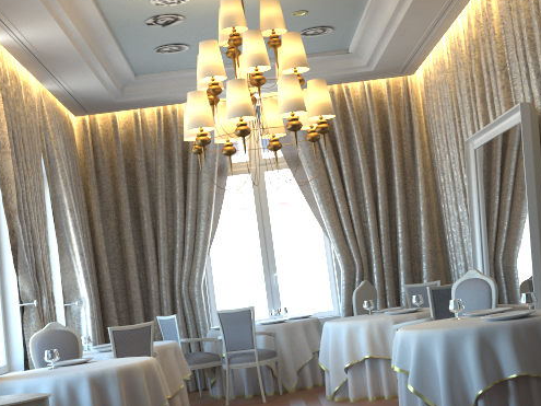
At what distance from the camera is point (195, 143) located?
914 centimetres

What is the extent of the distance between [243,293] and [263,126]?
37.3ft

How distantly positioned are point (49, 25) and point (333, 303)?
6587 millimetres

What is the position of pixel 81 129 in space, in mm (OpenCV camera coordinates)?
(-2739, -1061, 13944)

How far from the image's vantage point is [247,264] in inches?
813

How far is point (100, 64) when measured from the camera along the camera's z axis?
11270mm

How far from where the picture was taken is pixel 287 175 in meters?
20.8

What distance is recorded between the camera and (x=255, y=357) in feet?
37.3

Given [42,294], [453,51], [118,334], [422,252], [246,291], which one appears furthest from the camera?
[246,291]

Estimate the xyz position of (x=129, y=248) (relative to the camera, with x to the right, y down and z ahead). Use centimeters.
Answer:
(-199, 65, 1369)

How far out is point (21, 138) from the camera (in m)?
10.3

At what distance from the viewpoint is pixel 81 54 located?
34.7 ft

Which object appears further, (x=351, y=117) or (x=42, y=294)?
(x=351, y=117)

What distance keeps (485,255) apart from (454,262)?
116 inches

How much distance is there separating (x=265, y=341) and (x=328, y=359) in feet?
4.38

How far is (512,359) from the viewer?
7.19 m

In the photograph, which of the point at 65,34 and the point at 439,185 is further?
the point at 439,185

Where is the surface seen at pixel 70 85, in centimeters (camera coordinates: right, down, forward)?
(-248, -145, 1193)

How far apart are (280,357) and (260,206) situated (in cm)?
290

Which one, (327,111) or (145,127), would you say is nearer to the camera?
(327,111)

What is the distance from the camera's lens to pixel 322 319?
45.8 feet

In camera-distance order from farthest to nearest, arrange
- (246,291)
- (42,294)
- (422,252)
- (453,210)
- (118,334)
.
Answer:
(246,291), (422,252), (453,210), (42,294), (118,334)

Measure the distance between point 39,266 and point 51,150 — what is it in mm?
2271
